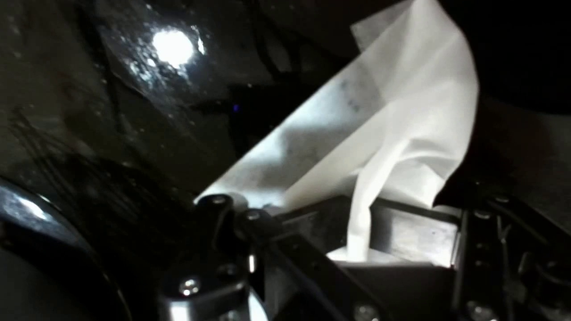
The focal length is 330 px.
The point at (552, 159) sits 14.9 cm from the camera.
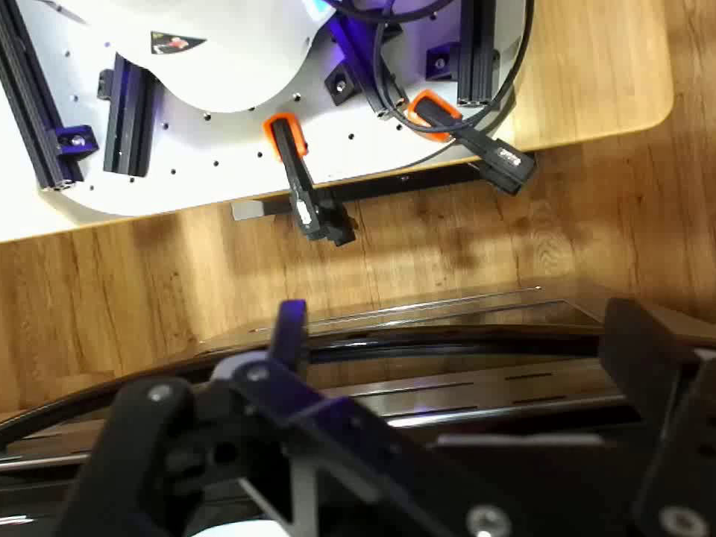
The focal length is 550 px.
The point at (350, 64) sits 42.7 cm from the camera.
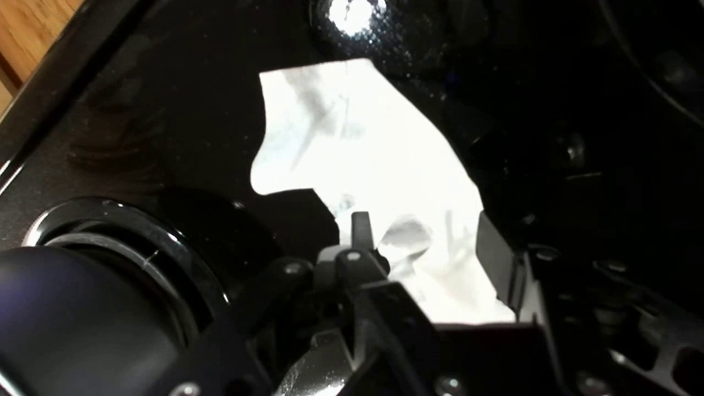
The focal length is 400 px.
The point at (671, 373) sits 9.1 cm from the camera.
